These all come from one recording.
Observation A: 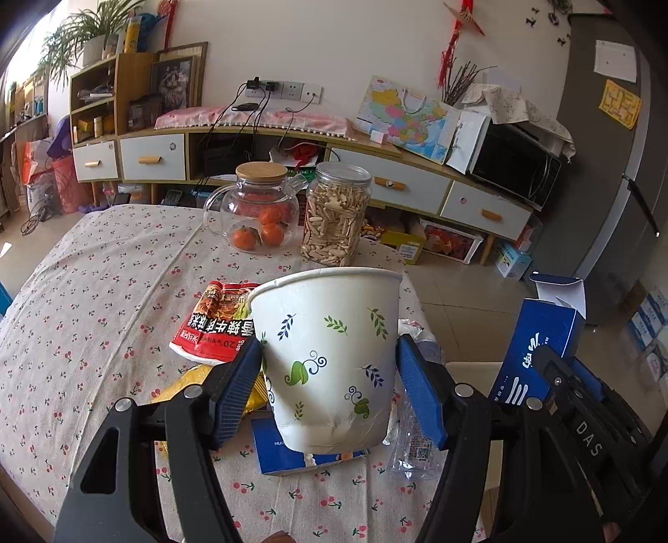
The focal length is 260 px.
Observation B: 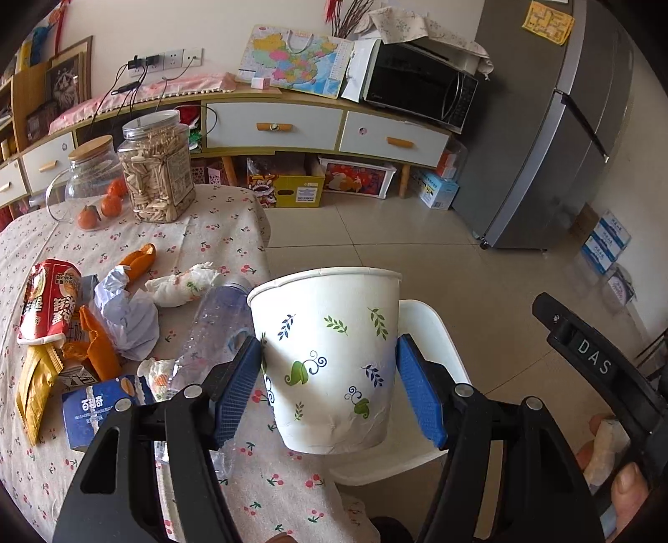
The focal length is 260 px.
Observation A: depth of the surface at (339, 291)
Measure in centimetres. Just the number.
10.4
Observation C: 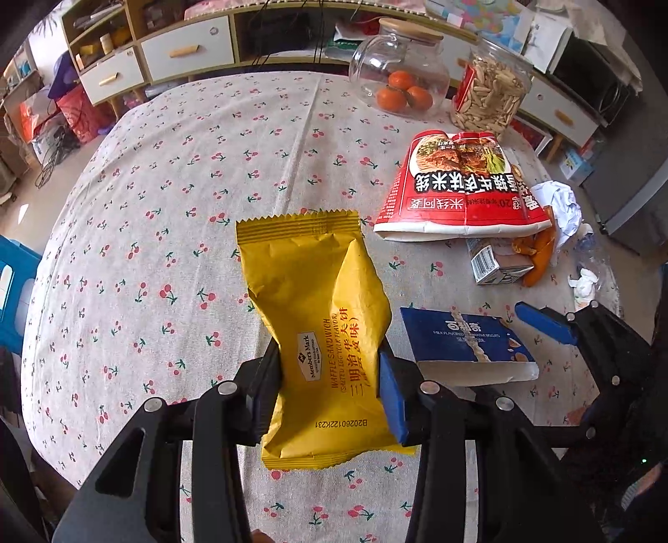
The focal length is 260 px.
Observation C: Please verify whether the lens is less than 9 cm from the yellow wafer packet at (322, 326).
no
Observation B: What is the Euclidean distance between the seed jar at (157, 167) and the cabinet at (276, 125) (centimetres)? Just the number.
61.7
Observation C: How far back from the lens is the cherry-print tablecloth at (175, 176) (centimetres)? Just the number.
22.0
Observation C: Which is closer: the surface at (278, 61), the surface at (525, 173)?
surface at (525, 173)
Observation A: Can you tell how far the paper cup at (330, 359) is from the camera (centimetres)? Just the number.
9.8
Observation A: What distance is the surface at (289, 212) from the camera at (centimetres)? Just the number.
40.4
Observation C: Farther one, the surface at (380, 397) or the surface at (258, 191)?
surface at (258, 191)
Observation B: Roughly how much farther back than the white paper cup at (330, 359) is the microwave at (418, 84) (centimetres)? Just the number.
58.2
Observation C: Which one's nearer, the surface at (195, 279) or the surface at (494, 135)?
surface at (195, 279)
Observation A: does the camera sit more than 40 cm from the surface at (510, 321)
yes
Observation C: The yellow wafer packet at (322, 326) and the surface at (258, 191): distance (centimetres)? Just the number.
15.2
